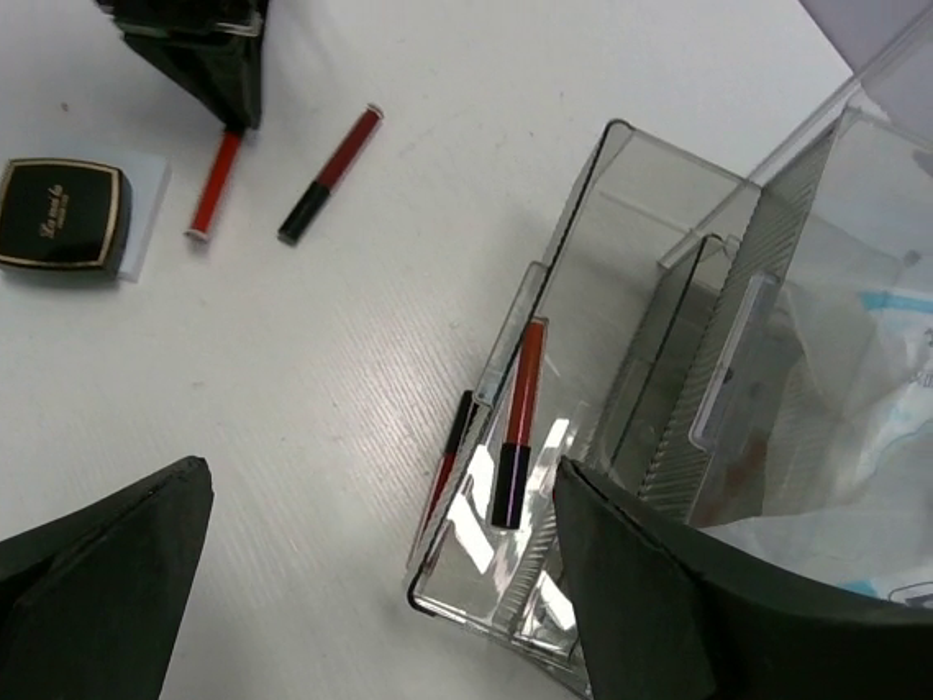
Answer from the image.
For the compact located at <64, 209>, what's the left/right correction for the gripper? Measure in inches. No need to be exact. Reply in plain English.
Seen from the wrist camera, the compact located at <64, 209> is offset from the fingertips by 7 in left.
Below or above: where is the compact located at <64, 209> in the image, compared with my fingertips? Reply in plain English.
In the image, the compact located at <64, 209> is above the fingertips.
